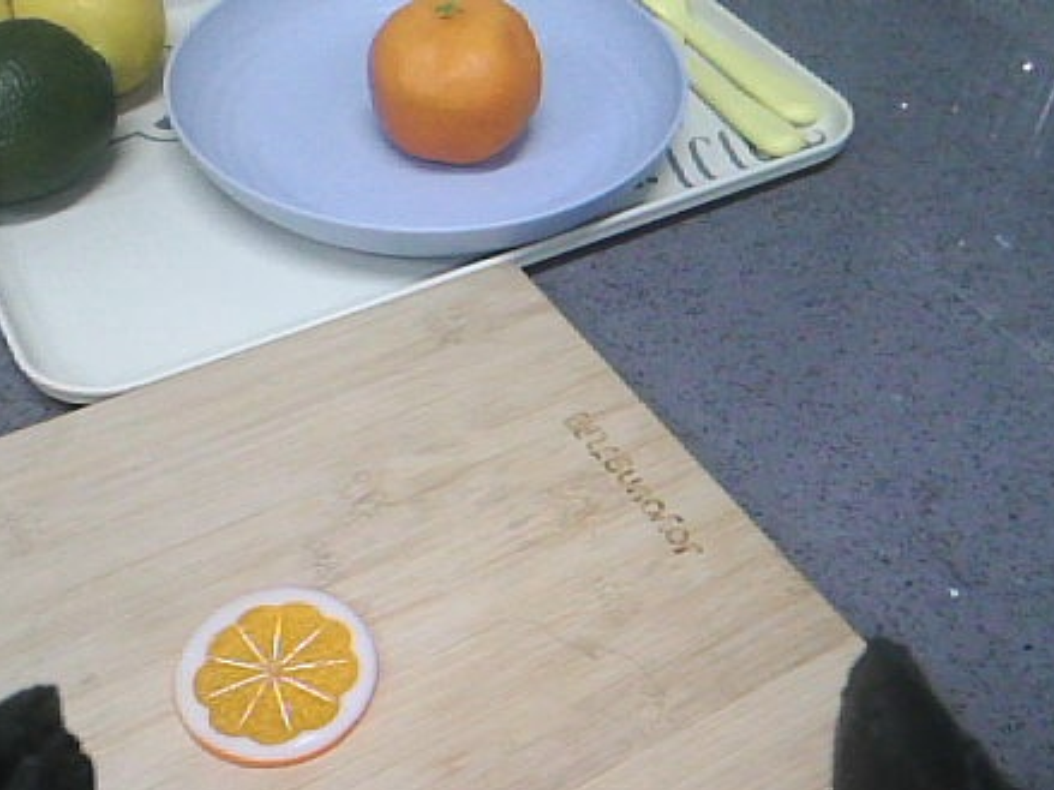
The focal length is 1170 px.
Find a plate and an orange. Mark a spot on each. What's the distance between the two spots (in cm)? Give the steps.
Plate: at (267, 102), depth ≈ 55.4 cm
Orange: at (454, 66), depth ≈ 47.4 cm
Gap in the image plane ≈ 9.1 cm
Depth gap = 55.4 - 47.4 = 8.0 cm
Distance = √(gap in the image plane² + depth gap²) = √(9.1² + 8.0²) = 12.1 cm
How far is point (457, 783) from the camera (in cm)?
32.2
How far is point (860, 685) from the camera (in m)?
0.106
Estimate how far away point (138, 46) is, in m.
0.526
